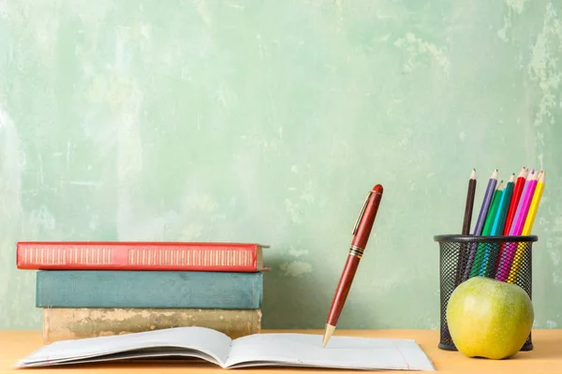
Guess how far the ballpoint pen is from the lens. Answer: 865 millimeters
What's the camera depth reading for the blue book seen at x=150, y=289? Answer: 917 millimeters
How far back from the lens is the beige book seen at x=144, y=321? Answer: 915 millimeters
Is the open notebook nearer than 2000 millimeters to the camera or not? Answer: yes
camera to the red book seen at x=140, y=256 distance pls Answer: 917 millimeters
